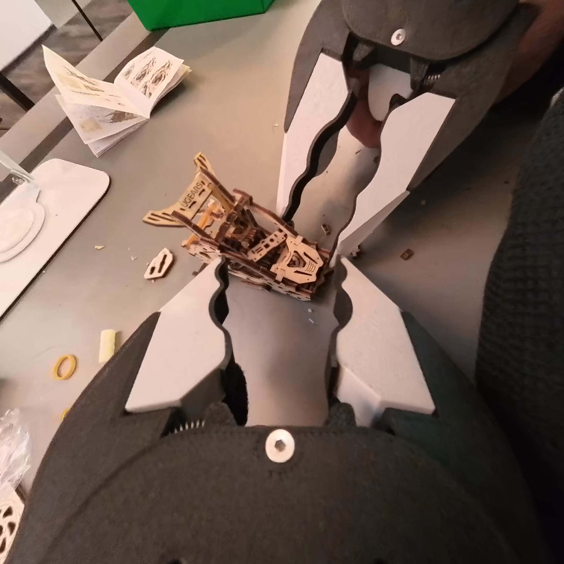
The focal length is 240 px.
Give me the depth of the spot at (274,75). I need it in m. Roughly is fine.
0.30 meters, roughly.

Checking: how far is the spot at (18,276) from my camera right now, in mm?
Depth: 256 millimeters.

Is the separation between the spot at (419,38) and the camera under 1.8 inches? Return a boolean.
False

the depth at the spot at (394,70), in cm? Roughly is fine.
Roughly 13 centimeters.

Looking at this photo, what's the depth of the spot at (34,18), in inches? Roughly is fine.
Roughly 118 inches.

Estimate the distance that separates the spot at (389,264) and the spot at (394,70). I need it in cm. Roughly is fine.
About 11 centimeters.

